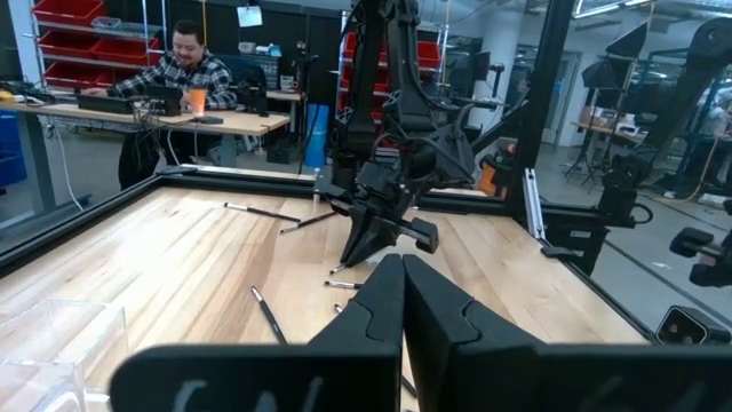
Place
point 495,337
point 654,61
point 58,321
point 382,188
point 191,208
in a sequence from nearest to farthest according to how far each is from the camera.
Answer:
1. point 495,337
2. point 58,321
3. point 382,188
4. point 191,208
5. point 654,61

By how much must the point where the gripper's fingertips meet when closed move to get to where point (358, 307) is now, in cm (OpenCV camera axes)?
(-1.2, 0.0, -3.7)

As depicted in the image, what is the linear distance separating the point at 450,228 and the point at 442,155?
0.23 m

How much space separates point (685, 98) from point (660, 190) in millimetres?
4076

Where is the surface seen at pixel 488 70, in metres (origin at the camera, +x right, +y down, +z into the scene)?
(1.295, -1.499, 3.987)

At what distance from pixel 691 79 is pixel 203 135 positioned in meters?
2.11

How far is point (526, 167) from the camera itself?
2.477 ft

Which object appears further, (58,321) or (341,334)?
(58,321)

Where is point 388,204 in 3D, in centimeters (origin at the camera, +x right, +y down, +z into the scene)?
(2.7, -0.7, 51.5)

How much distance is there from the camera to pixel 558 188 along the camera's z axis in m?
3.71

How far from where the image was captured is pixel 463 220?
2.407 feet

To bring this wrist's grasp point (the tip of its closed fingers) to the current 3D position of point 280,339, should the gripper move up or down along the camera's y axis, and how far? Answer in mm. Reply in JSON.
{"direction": "down", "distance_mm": 106}

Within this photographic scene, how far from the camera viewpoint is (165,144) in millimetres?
2071

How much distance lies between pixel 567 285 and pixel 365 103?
0.44 meters

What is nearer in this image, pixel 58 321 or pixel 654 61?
pixel 58 321

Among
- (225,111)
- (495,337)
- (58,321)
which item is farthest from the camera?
(225,111)

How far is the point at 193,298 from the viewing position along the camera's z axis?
0.40 meters

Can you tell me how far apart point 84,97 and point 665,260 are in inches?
157.29

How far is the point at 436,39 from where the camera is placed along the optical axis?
4089 millimetres

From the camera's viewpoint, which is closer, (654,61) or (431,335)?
(431,335)

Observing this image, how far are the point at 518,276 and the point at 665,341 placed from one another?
17.9 centimetres

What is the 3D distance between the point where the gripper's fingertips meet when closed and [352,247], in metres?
0.41

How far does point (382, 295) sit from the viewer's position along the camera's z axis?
78 millimetres

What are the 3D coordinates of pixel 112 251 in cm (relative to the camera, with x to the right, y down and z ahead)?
(-33.4, 5.5, 47.9)

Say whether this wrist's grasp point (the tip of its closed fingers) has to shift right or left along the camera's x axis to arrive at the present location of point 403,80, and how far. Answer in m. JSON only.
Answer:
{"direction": "right", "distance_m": 0.039}

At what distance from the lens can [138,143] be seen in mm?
1925

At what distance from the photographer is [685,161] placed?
12.566ft
